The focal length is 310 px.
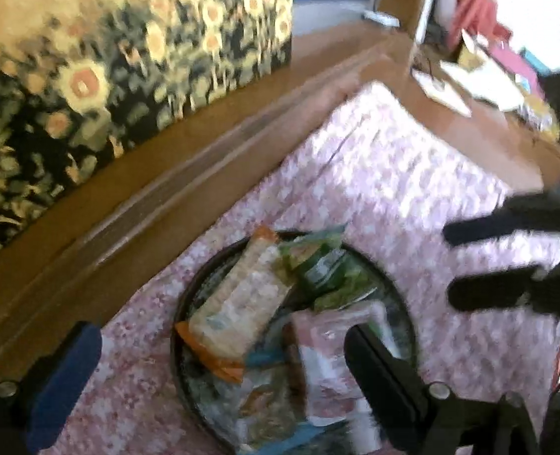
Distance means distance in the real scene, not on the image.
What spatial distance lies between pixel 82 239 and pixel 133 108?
0.277ft

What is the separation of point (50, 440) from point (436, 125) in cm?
61.8

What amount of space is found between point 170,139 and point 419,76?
2.295 feet

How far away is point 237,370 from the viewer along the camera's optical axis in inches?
6.54

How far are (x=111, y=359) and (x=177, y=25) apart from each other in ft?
0.705

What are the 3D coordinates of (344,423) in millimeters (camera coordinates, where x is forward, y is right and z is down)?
(159, 46, 120)

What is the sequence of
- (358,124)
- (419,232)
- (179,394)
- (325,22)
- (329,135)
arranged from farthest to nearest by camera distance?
1. (325,22)
2. (358,124)
3. (329,135)
4. (419,232)
5. (179,394)

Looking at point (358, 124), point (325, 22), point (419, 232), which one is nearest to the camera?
point (419, 232)

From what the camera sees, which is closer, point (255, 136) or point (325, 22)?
point (255, 136)

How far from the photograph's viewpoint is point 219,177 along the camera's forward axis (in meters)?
0.202

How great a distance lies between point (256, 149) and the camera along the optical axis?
0.747 feet

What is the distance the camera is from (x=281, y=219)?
24.8cm

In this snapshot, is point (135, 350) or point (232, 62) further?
point (232, 62)

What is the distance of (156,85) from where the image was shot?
0.165 m

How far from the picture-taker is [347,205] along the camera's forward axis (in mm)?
287

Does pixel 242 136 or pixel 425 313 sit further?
pixel 425 313

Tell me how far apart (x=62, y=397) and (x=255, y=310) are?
0.130 meters

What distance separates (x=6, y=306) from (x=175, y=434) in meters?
0.125

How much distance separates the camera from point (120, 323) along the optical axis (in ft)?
0.535

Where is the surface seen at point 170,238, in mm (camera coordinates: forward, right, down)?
(185, -70, 7)

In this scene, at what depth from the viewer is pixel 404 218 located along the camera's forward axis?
11.65 inches

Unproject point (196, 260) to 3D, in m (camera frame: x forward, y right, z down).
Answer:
(0.206, -0.058, 0.023)

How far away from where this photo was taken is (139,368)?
161mm
